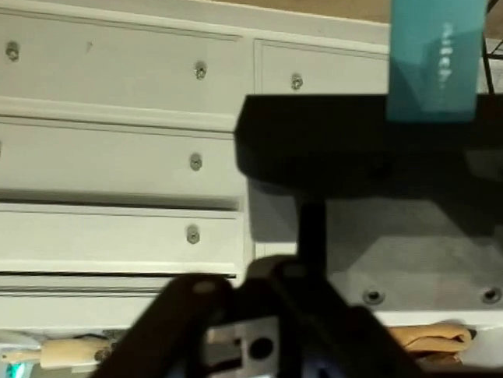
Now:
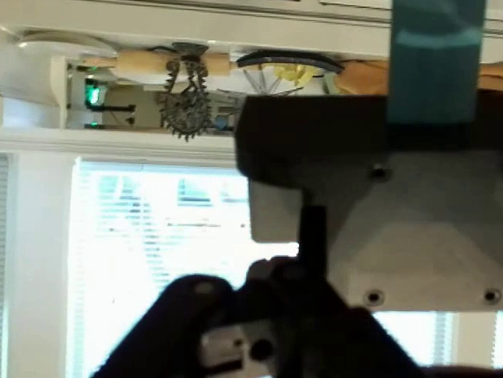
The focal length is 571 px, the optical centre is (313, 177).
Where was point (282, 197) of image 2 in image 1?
moved
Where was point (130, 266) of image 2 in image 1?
out of view
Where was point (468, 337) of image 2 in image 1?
out of view
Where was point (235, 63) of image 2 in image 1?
hidden
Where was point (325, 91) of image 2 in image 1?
hidden
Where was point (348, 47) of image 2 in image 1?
hidden
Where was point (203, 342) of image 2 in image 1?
on the gripper
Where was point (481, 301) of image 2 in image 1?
moved
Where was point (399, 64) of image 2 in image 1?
moved
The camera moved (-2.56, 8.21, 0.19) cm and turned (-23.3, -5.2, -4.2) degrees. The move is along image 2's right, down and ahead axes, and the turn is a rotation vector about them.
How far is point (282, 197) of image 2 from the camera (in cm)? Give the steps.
Match in image 1: it moved, so can't triangulate
Depth by eye ≈ 14.8 cm
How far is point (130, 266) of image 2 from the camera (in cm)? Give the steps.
Match in image 1: out of view, so can't triangulate
Depth by eye ≈ 165.4 cm
